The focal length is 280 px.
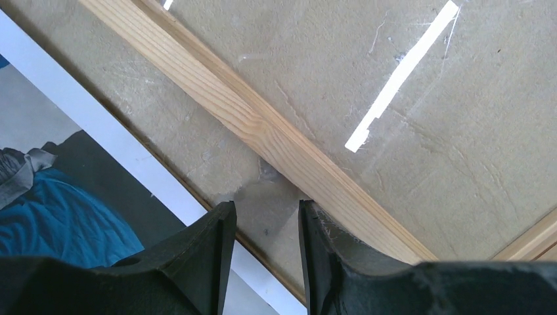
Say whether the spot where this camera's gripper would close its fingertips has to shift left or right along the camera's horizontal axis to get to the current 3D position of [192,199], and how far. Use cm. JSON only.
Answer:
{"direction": "left", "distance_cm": 4.1}

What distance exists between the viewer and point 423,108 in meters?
0.150

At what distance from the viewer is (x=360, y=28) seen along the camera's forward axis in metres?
0.136

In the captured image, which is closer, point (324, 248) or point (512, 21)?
point (324, 248)

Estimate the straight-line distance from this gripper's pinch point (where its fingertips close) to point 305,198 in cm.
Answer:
2.4

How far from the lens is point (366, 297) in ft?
0.156

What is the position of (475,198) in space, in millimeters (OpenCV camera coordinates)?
(116, 23, 168)

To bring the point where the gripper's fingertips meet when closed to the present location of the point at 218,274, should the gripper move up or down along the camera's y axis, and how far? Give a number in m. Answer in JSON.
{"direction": "down", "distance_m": 0.019}

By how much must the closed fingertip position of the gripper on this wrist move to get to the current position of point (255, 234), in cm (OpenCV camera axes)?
(-0.8, 1.9, 1.8)

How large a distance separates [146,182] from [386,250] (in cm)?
13.7

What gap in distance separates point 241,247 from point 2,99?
0.137 meters

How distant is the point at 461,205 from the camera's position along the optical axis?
0.169 metres

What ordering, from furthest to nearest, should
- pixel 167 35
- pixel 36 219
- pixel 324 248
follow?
1. pixel 36 219
2. pixel 167 35
3. pixel 324 248

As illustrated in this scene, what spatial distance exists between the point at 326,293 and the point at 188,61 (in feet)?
0.349

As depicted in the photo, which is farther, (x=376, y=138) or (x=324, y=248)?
(x=376, y=138)

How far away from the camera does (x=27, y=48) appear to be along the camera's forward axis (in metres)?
0.125

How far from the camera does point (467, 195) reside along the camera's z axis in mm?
167

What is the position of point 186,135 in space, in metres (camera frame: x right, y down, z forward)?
(-0.050, -0.013, 0.146)

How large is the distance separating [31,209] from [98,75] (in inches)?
3.24

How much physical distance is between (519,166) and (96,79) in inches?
9.25

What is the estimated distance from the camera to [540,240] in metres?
0.175

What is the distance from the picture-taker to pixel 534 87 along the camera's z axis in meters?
0.150

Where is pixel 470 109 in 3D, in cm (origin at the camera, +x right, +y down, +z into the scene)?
(10.2, -2.8, 15.1)

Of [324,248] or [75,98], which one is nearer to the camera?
[324,248]

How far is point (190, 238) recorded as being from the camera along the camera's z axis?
91 mm

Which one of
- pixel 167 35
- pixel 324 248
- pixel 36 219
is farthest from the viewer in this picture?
pixel 36 219

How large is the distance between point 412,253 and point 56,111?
202 millimetres
